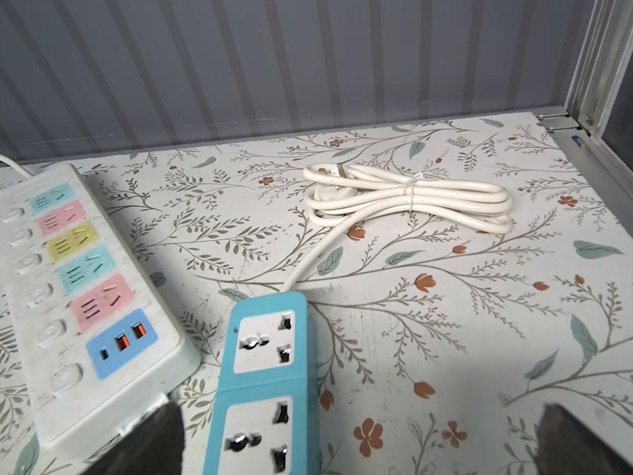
Direction check: does moving the teal power strip at <265, 406> to the white strip at <87, 305> mean going left or right in the image? Answer in JSON. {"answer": "left"}
Which direction on screen, down or up, brings the white strip at <87, 305> to the teal power strip at <265, 406>? Answer in JSON. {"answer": "down"}
Would the fingertips end up short of the teal power strip at <265, 406> if the gripper moved forward exactly 30 millimetres? Answer in JSON. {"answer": true}
